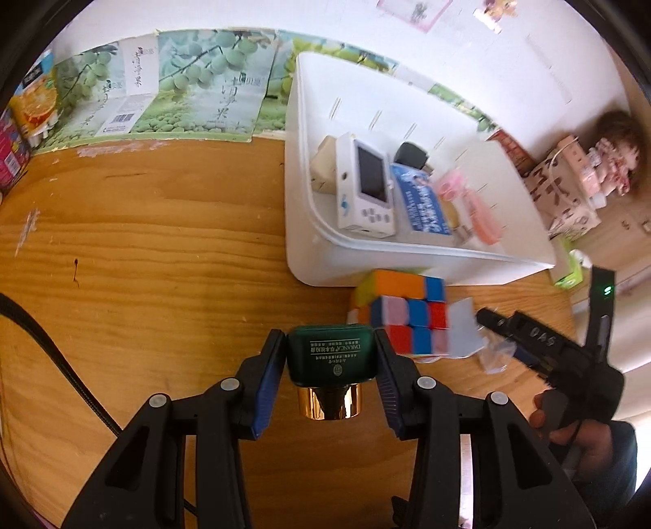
Estimate how far from the lens the colour cube is. No need to be exact.
=> about 0.14 m
Checking: how far is the spot at pixel (243, 303) from my camera right now? No need to be exact.
=> about 0.17 m
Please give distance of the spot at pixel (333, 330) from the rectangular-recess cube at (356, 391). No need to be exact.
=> not in frame
Which sits in front relative to the camera, the spot at pixel (403, 425) or the white bin at (365, 260)?
=> the spot at pixel (403, 425)
How far away from the viewer does the white handheld console sit? No need to be exact.
=> about 0.19 m
